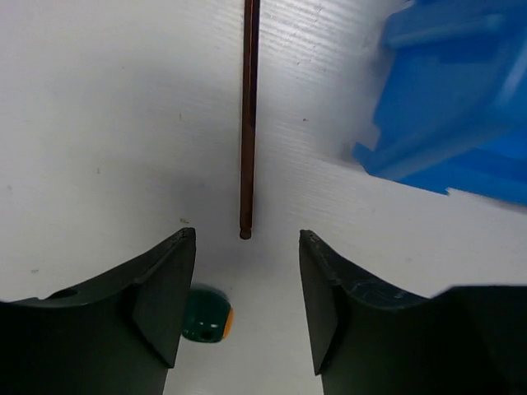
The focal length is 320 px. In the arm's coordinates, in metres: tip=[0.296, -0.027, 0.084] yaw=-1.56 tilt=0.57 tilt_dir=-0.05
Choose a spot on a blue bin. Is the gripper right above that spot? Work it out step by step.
Blue bin: pixel (450, 113)
Spot straight below the gripper: (246, 195)
Error right in the picture ≈ 0.068 m
Error up in the picture ≈ 0.057 m
Picture right, in the arm's axes = (cos(yaw), sin(yaw)) = (cos(-1.56), sin(-1.56)) = (0.011, -1.000)
Picture up, in the arm's axes = (-sin(yaw), cos(yaw)) = (1.000, 0.011)
Move = error right * picture right + error up * picture up = 0.068 * (0.011, -1.000) + 0.057 * (1.000, 0.011) = (0.058, -0.067) m
Target = tip + move = (0.296, -0.027) + (0.058, -0.067) = (0.354, -0.094) m
Length of the move = sqrt(0.058^2 + (-0.067)^2) = 0.089 m
Lined up (within 0.02 m)? 0.089 >= 0.02, so no
